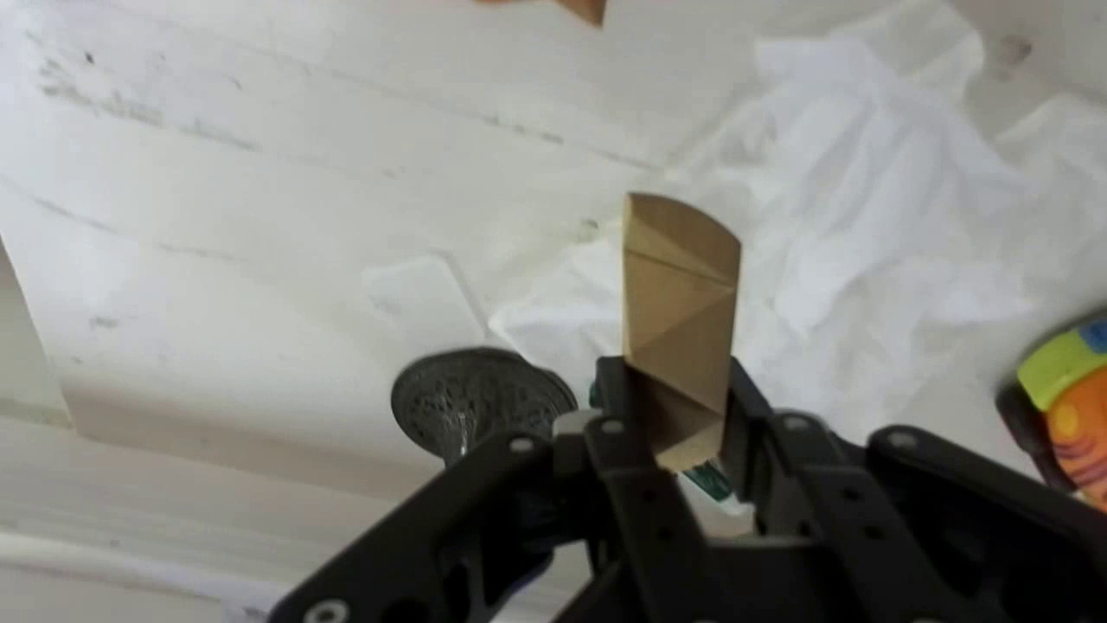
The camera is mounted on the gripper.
| the pale tan wooden block grasp width | 2.6 cm |
| longest extent of the pale tan wooden block | 6.5 cm |
